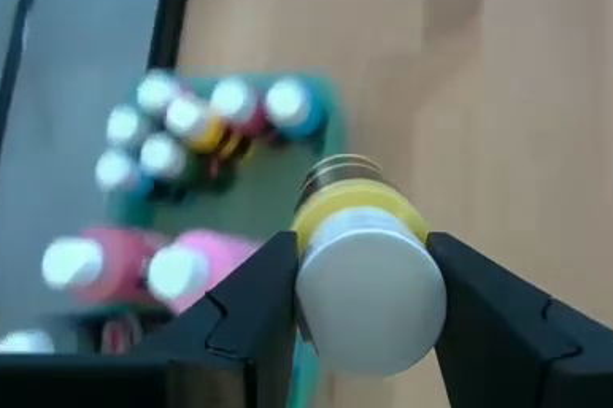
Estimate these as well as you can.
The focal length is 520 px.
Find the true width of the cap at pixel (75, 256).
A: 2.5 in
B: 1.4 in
B: 1.4 in
